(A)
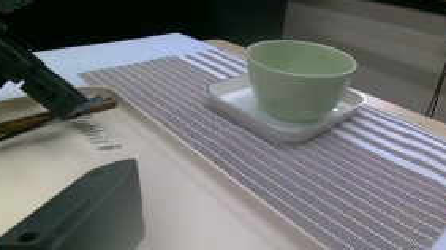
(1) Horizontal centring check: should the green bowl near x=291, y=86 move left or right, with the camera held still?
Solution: left
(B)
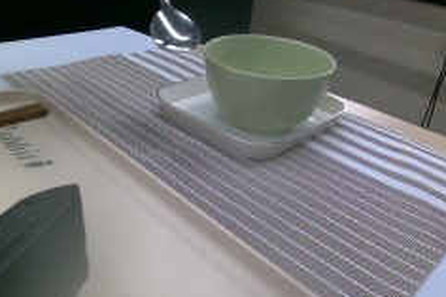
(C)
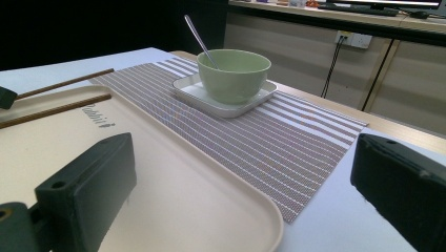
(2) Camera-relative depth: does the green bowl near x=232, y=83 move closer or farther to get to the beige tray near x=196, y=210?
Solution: closer
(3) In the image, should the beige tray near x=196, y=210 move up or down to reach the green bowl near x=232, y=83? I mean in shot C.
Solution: up
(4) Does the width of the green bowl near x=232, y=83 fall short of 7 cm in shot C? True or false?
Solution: false
